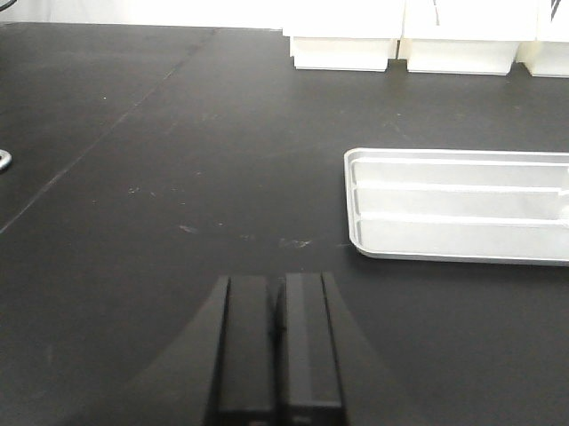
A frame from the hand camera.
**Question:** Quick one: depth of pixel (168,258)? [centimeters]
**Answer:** ~32.0 centimeters

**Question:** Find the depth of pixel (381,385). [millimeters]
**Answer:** ~73 millimeters

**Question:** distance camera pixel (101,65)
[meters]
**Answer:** ~0.667 meters

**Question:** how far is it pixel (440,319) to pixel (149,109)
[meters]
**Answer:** ~0.404 meters

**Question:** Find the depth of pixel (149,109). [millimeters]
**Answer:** ~531 millimeters

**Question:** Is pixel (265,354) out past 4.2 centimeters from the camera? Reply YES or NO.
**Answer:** YES

